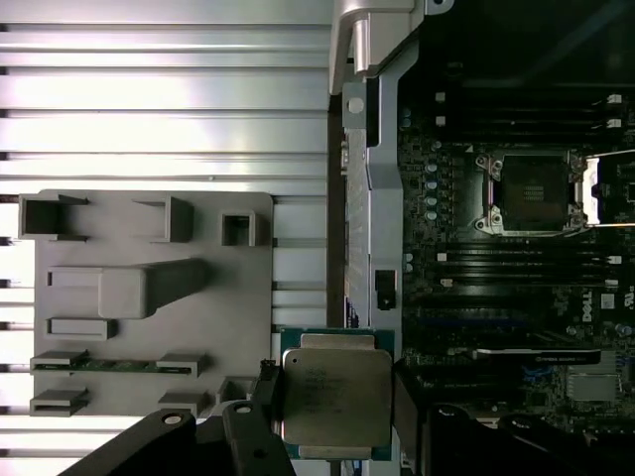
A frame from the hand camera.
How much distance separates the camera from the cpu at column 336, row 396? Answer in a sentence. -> That's 15.1 cm.
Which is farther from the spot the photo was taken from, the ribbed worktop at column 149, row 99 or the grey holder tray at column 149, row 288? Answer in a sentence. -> That's the ribbed worktop.
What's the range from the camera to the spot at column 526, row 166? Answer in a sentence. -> I'd estimate 34.1 cm.
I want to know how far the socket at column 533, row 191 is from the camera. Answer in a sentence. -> It's roughly 34.1 cm from the lens.
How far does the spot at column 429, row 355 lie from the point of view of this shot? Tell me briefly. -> Estimated at 34.4 cm.
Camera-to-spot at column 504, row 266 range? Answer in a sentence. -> It's 34.3 cm away.
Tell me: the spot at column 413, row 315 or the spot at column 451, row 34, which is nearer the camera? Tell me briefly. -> The spot at column 451, row 34, I think.
